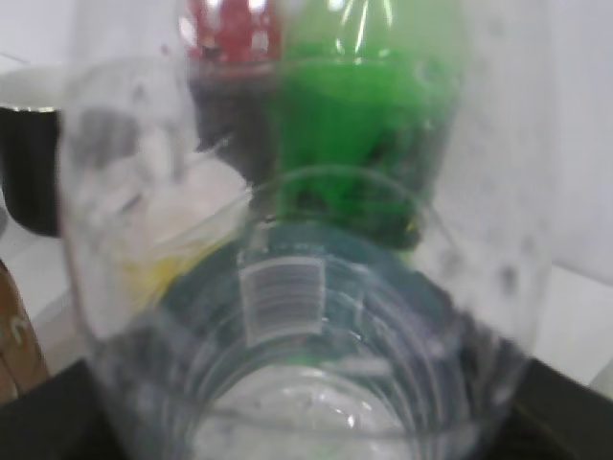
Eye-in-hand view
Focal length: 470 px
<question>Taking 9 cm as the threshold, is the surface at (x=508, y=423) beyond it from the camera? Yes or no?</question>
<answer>no</answer>
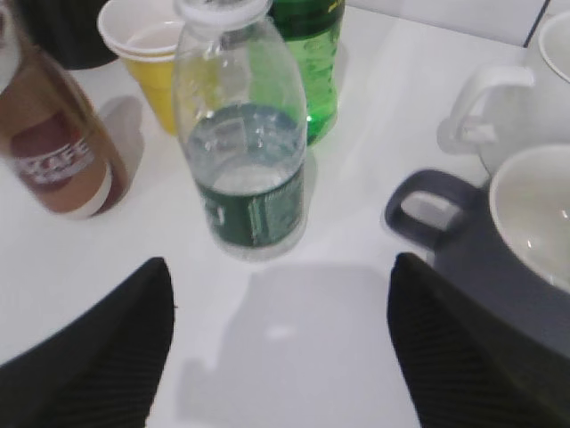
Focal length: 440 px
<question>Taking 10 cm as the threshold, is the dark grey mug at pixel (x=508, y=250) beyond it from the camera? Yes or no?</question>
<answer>yes</answer>
